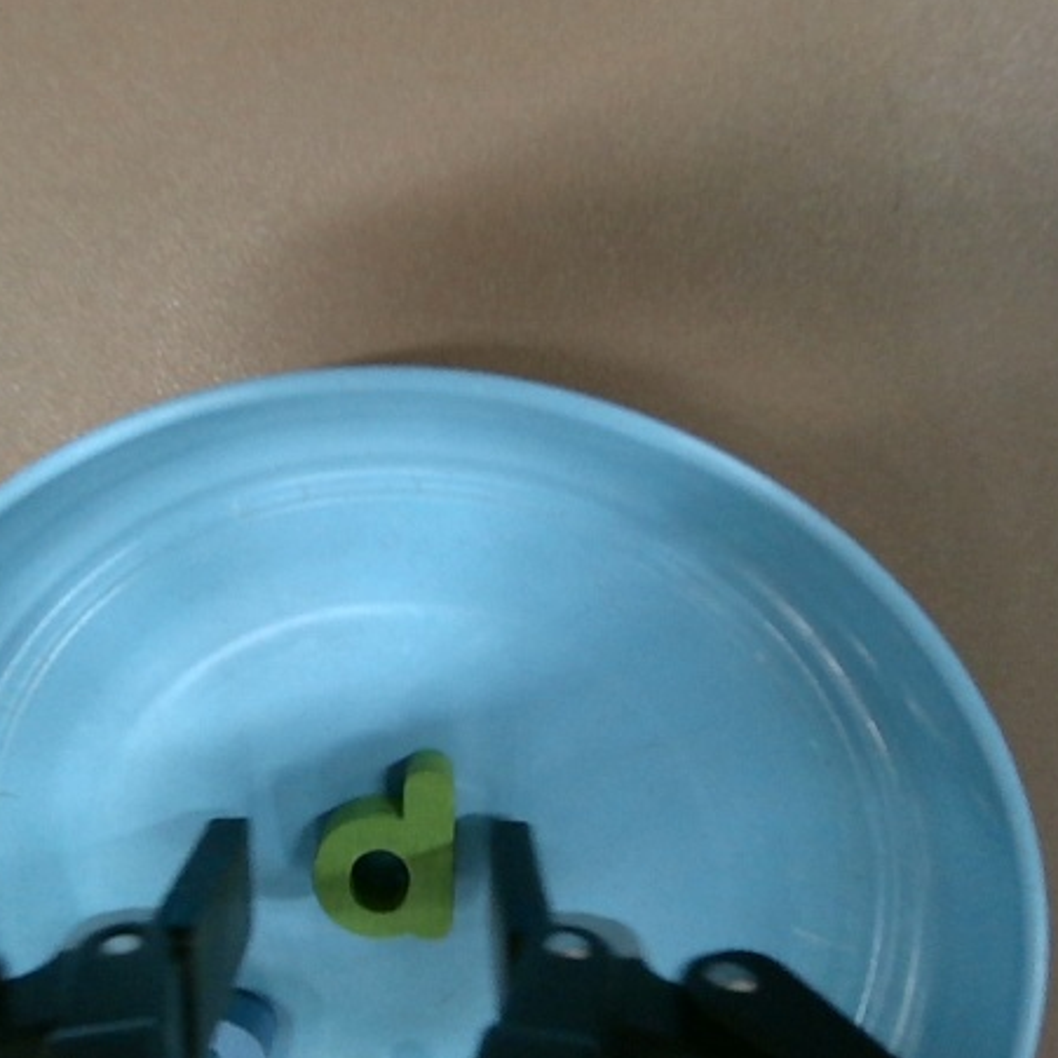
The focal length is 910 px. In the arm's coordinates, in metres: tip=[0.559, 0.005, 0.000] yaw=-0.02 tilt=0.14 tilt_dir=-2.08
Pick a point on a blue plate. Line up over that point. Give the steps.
Blue plate: pixel (266, 589)
Where the gripper would land: (365, 902)
Offset right in the image ≈ -0.014 m
Offset up in the image ≈ 0.059 m
Image right, in the arm's axes = (cos(yaw), sin(yaw)) = (cos(-0.02), sin(-0.02)) = (1.000, -0.020)
Image up, in the arm's axes = (-sin(yaw), cos(yaw)) = (0.020, 1.000)
Move = offset right × image right + offset up × image up = -0.014 × (1.000, -0.020) + 0.059 × (0.020, 1.000) = (-0.013, 0.059) m
Target = tip + move = (0.559, 0.005) + (-0.013, 0.059) = (0.546, 0.064) m
Distance to move = √((-0.013)² + 0.059²) = 0.060 m
Lined up before moving (within 0.02 m)? 0.060 ≥ 0.02, so no
